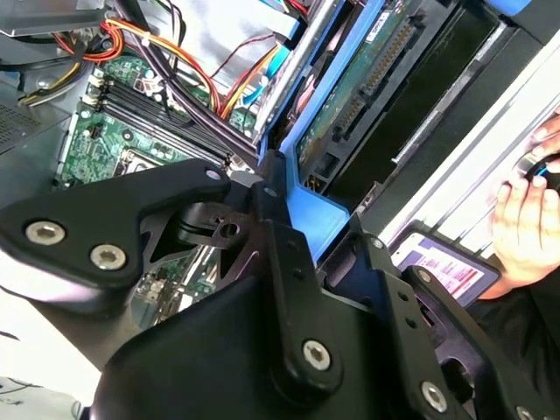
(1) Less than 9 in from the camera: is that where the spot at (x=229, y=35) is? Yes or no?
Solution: no
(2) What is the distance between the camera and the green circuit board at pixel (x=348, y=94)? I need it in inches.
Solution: 5.1
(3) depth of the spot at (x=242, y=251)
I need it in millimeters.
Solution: 103
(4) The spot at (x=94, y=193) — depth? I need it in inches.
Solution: 3.1
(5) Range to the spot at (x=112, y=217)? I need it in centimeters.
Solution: 7.6
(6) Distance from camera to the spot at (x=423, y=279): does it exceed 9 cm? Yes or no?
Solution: yes
